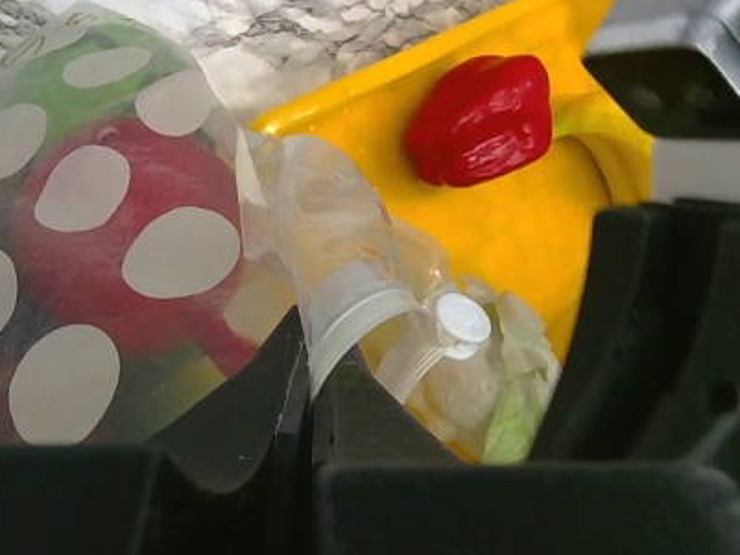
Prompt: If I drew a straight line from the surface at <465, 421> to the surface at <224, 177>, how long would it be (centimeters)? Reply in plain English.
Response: The segment joining the surface at <465, 421> and the surface at <224, 177> has a length of 23.4 centimeters.

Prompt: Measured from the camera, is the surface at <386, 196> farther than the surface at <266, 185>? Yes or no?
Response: Yes.

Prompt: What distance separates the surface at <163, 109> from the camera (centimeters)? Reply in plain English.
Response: From the viewpoint of this photo, the surface at <163, 109> is 20.0 centimeters away.

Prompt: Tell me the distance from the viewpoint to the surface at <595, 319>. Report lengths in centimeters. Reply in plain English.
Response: The distance from the camera to the surface at <595, 319> comes out to 19.9 centimeters.

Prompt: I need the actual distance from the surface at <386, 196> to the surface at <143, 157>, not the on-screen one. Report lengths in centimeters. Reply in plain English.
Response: The straight-line distance between the surface at <386, 196> and the surface at <143, 157> is 26.8 centimeters.

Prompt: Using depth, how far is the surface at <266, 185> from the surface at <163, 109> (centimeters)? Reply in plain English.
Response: Taking depth into account, the surface at <266, 185> and the surface at <163, 109> are 4.6 centimeters apart.

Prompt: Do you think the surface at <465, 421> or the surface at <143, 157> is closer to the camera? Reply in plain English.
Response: Looking at the surface at <465, 421> and the surface at <143, 157>, the camera sits closer to the surface at <143, 157>.

